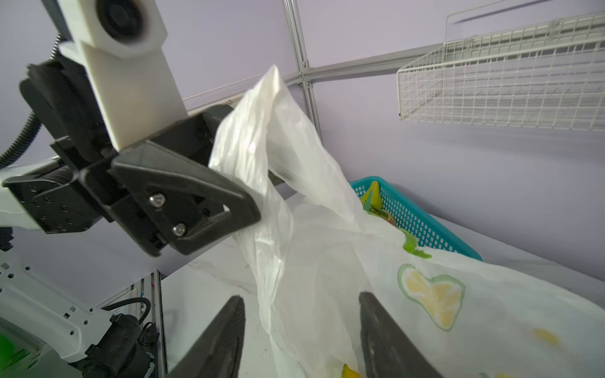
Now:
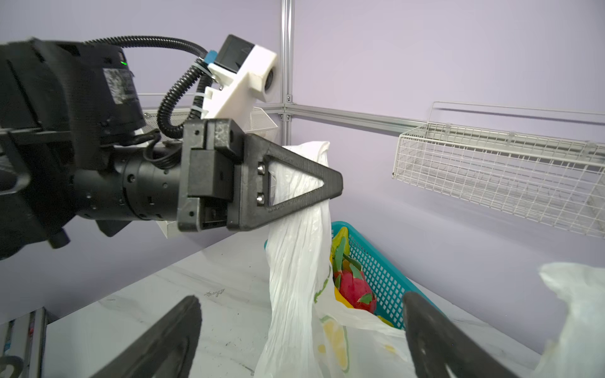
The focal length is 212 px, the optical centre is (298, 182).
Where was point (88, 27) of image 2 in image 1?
hidden
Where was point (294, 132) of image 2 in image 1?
[317, 98]
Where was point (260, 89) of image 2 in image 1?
moved
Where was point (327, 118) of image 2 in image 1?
[342, 73]
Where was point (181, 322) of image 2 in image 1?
on the gripper
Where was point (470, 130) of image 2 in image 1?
[498, 37]
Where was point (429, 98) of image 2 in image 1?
[443, 13]
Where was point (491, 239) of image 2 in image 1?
[548, 164]
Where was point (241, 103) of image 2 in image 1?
moved
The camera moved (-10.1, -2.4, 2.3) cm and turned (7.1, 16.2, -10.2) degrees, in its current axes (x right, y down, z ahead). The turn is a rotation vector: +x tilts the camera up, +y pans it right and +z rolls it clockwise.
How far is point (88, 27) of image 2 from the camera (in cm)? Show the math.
Match in image 1: hidden, so can't triangulate
Depth by eye ≈ 41.1 cm
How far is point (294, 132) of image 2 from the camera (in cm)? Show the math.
Match in image 1: (317, 98)
Lens distortion: small
Corrected for the turn = (317, 98) rotated by (-7.1, -16.2, 10.2) degrees = (269, 126)
Parallax in x = 269 − 294 = -25 px
Pixels from centre = 269 − 298 = -29 px
Depth = (focal length × move right − pixels from centre × move ahead) ÷ parallax = (212 × (-10.1) − (-29) × 2.3) ÷ (-25) = (-2141.2 − (-66.7)) ÷ (-25) = -2074.5 ÷ (-25) = 83.0 cm
